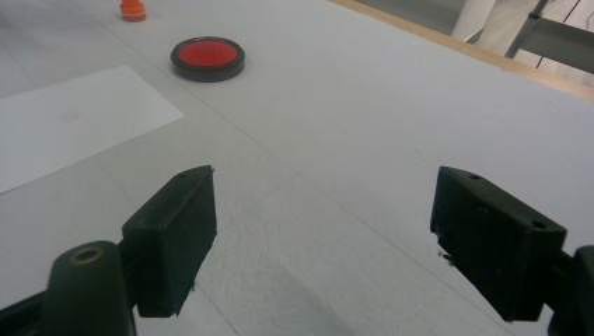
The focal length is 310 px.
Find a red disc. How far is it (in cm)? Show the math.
Location: (206, 52)
Endpoints: (178, 53), (237, 53)
Apparent size = 237 − 178 = 59 px
Physical size ≈ 5.5 cm
Distance from the camera = focal length × physical size / apparent size = 310 × 5.5 / 59 = 28.9 cm
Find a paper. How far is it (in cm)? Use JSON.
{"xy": [70, 119], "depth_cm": 22.6}
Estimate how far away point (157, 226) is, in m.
0.063
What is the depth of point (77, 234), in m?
0.162
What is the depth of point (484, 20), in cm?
183.8
